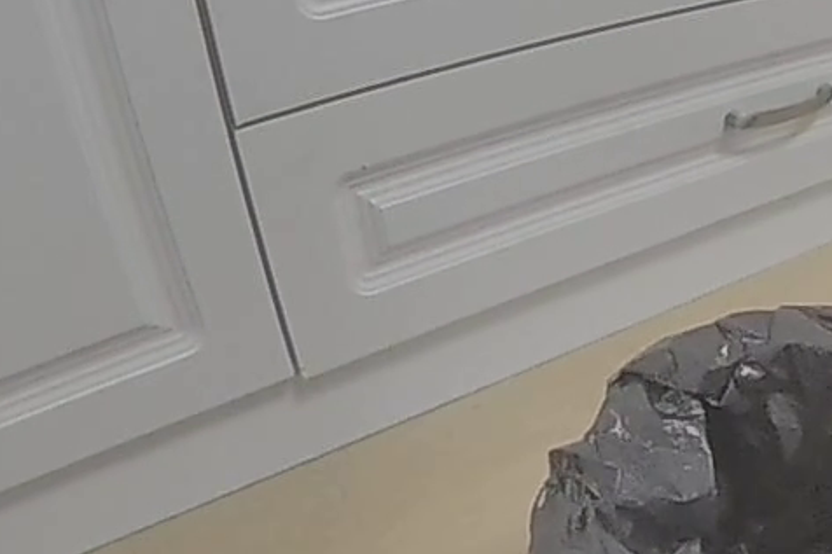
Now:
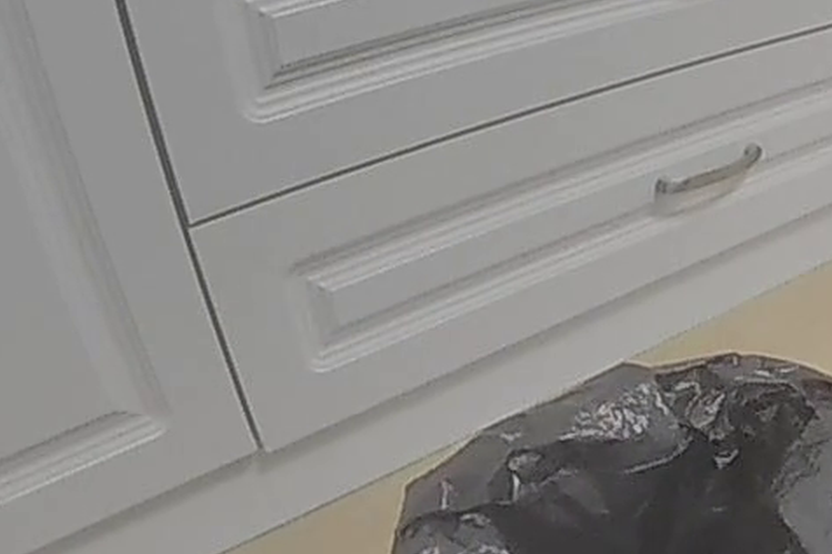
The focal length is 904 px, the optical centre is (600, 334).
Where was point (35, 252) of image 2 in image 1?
[69, 148]
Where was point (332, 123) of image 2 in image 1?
[393, 26]
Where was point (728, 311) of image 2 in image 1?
[791, 260]
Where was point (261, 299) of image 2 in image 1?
[307, 213]
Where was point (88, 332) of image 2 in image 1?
[121, 238]
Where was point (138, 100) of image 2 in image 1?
out of view
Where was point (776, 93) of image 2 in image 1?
out of view
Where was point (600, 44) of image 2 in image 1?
out of view
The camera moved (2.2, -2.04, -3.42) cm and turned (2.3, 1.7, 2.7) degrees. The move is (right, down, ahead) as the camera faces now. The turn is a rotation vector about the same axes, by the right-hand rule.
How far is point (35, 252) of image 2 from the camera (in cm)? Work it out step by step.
In image 1: (69, 148)
Lens distortion: too large to triangulate
Depth: about 44.9 cm
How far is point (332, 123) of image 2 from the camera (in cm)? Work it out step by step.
In image 1: (393, 26)
Lens distortion: too large to triangulate
Depth: about 52.4 cm
